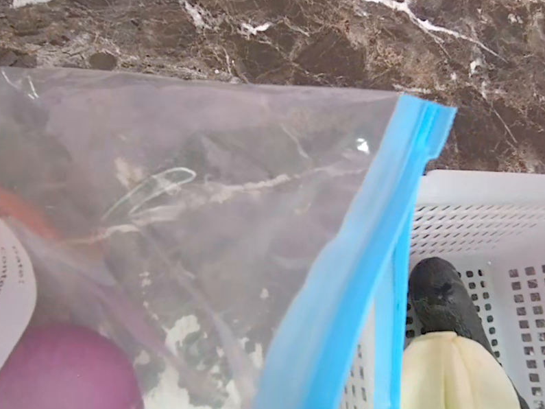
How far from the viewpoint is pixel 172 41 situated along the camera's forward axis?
1.078 feet

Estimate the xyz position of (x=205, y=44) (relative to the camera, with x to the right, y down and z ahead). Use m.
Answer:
(-0.048, -0.108, 0.339)

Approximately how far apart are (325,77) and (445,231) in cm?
15.2

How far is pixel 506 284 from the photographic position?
0.40 metres

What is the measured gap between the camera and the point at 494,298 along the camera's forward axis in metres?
0.41

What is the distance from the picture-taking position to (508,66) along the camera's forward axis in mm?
504

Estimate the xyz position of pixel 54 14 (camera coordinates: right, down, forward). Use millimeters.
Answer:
(-136, -111, 297)

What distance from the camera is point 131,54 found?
31.3cm

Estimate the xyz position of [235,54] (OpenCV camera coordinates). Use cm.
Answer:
(-2.7, -10.5, 34.8)

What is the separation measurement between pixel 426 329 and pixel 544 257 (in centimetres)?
13.7

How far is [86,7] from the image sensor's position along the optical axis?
30.7 centimetres

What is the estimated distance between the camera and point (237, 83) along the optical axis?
1.126ft

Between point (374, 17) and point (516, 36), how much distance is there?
0.701ft

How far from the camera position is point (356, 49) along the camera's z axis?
40.5cm

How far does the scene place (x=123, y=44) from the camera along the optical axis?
0.31m
